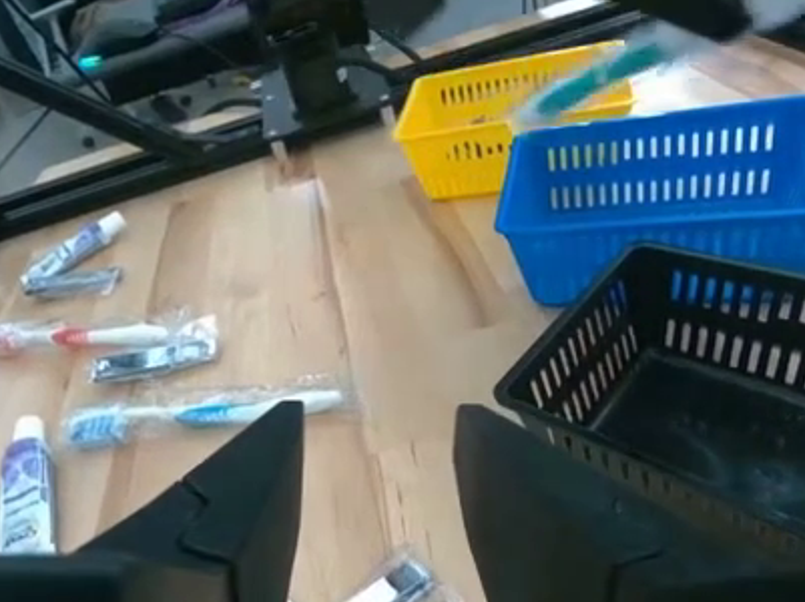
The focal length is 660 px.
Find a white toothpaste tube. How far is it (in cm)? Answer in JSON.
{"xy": [25, 504], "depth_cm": 32.7}
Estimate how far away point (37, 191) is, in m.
0.672
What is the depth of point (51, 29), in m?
3.377
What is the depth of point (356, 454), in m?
0.308
